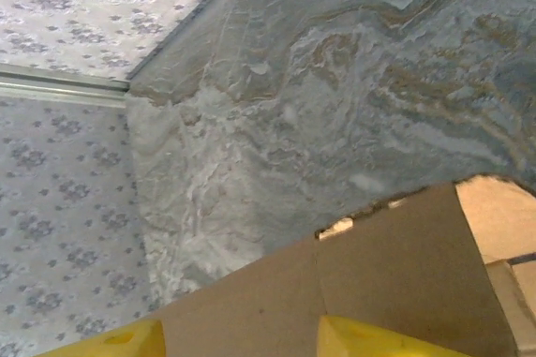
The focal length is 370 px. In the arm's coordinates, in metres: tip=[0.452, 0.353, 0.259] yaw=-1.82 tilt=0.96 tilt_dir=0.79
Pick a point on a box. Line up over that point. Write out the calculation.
Box: pixel (397, 266)
Going straight down, the gripper lands at: (335, 303)
Gap right in the picture ≈ 0.020 m
Gap up in the picture ≈ 0.014 m
Picture right, in the arm's axes = (cos(yaw), sin(yaw)) = (cos(-1.82), sin(-1.82)) = (-0.247, -0.969)
Picture up, in the arm's axes = (-sin(yaw), cos(yaw)) = (0.969, -0.247)
Move = gap right * picture right + gap up * picture up = 0.020 * (-0.247, -0.969) + 0.014 * (0.969, -0.247) = (0.009, -0.023) m
New position = tip + move = (0.452, 0.353) + (0.009, -0.023) = (0.461, 0.330) m
Distance to move = sqrt(0.009^2 + (-0.023)^2) = 0.025 m
Lined up before moving (within 0.02 m)? 0.025 >= 0.02, so no
